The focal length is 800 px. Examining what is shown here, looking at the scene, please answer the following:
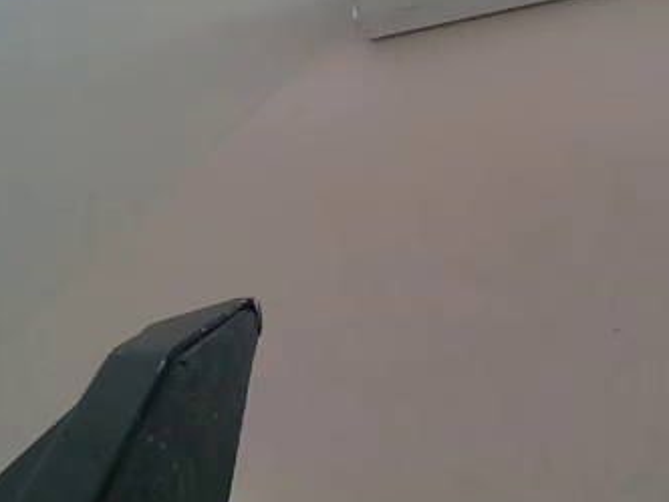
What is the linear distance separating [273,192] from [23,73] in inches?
9.03

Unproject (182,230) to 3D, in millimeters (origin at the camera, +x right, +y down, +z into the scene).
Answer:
(-66, -9, 364)

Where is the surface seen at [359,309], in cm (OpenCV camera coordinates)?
(1.0, 2.2, 30.0)

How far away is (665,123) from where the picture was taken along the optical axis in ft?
0.998

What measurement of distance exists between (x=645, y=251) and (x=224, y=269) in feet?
0.557

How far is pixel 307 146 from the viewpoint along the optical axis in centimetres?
37.1

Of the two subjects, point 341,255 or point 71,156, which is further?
point 71,156

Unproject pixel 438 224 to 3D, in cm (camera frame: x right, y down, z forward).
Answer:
(4.1, -1.0, 31.3)

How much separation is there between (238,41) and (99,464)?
0.404 m

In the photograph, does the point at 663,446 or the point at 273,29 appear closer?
the point at 663,446

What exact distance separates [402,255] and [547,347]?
0.073 metres

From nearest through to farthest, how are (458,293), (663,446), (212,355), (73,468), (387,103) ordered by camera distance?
(73,468)
(212,355)
(663,446)
(458,293)
(387,103)

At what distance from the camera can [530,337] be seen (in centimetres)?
26.5

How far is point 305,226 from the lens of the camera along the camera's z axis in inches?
13.33

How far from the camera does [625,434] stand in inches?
9.15

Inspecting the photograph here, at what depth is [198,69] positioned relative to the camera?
443 millimetres

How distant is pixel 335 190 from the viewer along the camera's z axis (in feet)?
1.134

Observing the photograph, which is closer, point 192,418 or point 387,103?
point 192,418

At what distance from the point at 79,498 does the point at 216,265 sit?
0.921ft

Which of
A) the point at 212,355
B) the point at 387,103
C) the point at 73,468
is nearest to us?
the point at 73,468

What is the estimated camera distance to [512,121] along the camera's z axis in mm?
336

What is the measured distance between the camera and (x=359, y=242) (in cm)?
32.2

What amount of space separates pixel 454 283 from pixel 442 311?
13mm
